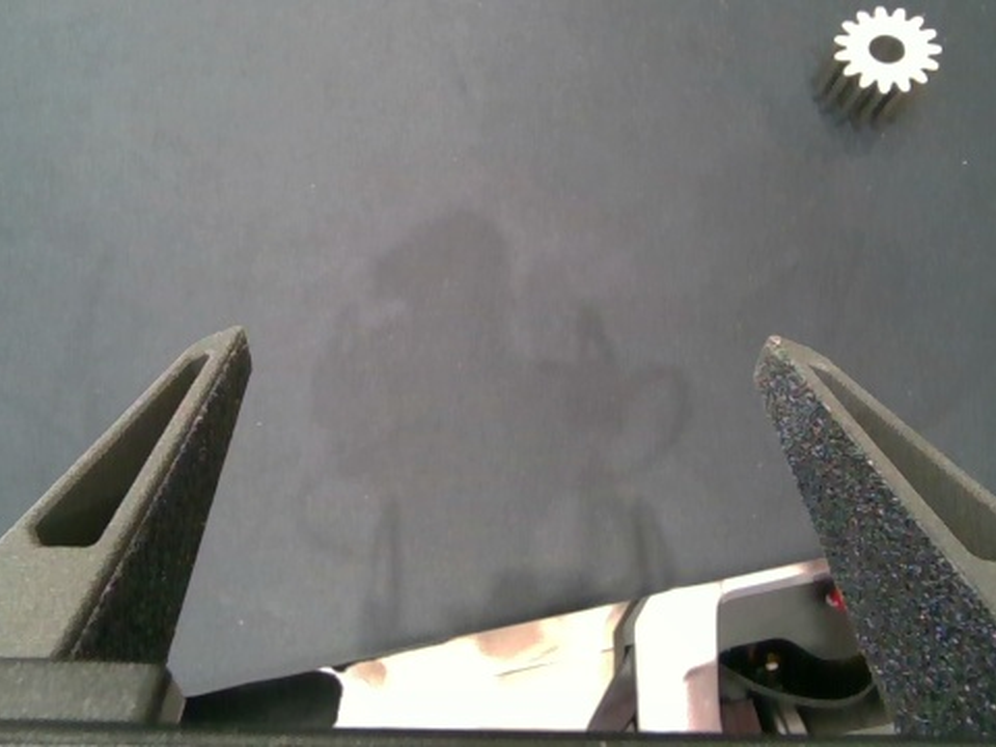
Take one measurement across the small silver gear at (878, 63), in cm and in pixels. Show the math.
True span ≈ 4.0 cm
Endpoints: (834, 38), (919, 87)
Span in pixels = √((919 - 834)² + (87 - 38)²) = 98 px
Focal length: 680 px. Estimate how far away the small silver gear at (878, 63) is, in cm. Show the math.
Depth = focal length × true span / span in pixels = 680 × 4.0 / 98 = 27.8 cm
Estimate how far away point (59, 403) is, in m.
0.311
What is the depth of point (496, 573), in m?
0.276
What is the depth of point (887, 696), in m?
0.088
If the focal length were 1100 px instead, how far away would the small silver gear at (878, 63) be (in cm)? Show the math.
Depth = focal length × true span / span in pixels = 1100 × 4.0 / 98 = 44.9 cm
